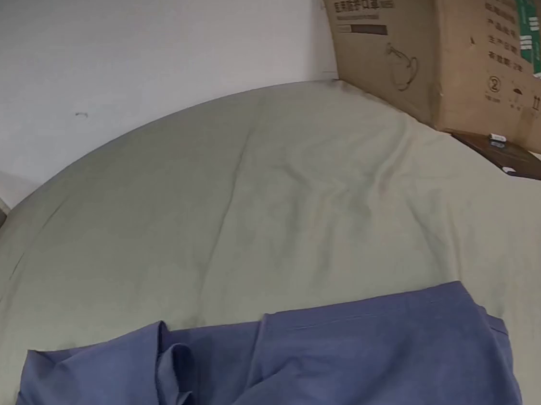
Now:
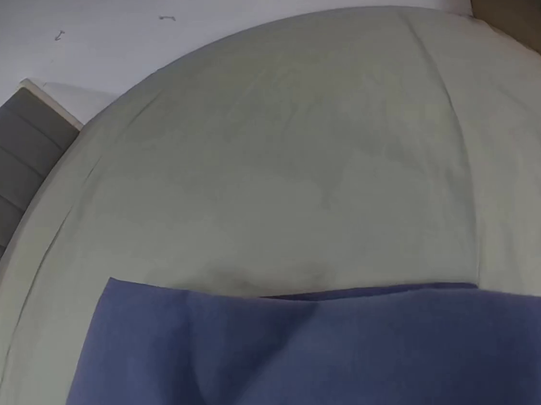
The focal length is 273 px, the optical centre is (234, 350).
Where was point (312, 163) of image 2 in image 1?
[134, 269]
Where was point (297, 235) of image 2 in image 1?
[118, 314]
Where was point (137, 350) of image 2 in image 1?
[41, 379]
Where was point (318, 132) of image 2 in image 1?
[143, 245]
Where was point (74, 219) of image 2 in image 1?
[5, 305]
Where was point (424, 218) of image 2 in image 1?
[178, 293]
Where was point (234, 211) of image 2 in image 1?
[93, 303]
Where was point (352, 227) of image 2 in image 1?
[142, 306]
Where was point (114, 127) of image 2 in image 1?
[34, 223]
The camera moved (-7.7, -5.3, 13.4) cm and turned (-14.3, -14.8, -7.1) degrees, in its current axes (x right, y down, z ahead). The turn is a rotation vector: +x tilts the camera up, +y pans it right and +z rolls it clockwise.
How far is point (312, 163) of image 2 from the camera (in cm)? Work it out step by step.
Match in image 1: (134, 269)
Lens distortion: too large to triangulate
Estimated depth ~ 15.1 cm
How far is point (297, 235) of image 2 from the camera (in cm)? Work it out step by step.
Match in image 1: (118, 314)
Lens distortion: too large to triangulate
Estimated depth ~ 14.1 cm
